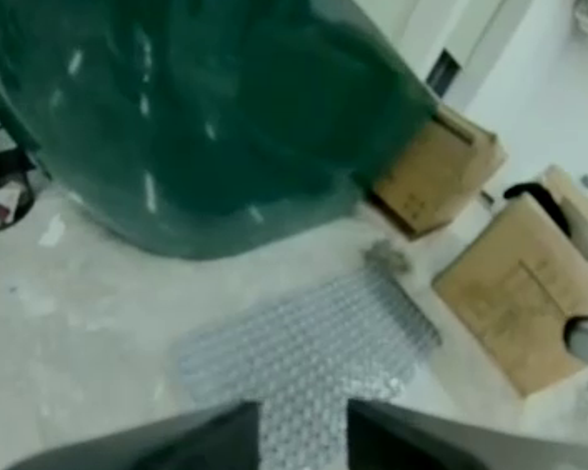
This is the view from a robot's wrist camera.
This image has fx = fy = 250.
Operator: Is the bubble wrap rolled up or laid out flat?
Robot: It is laid out mostly flat on the floor.
Operator: How much more distant from the viewpoint is pixel (337, 347) than pixel (405, 417)? Use a full sentence.
Robot: The depth gap between pixel (405, 417) and the farther pixel (337, 347) is 45.1 centimeters.
Operator: Which is the far one, pixel (250, 89) or pixel (442, 95)? Use a full sentence.
Robot: Of pixel (250, 89) and pixel (442, 95), the one sitting further away is pixel (442, 95).
Operator: Camera-to-point at (167, 70) range? Use a full sentence.
Robot: The camera is separated from the point at (167, 70) by 22.9 centimeters.
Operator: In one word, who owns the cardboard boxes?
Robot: Unknown
Operator: Estimate the distance from the camera to pixel (323, 272). Tell me briefly.
Robot: Pixel (323, 272) is at a depth of 69.2 centimeters.
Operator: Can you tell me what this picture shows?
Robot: A large, shiny dark green object hangs over a pale floor with a sheet of bubble wrap and some cardboard boxes, with dark gripper fingers at the bottom edge.
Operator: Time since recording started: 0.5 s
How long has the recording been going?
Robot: It has been going for 0.5 seconds.
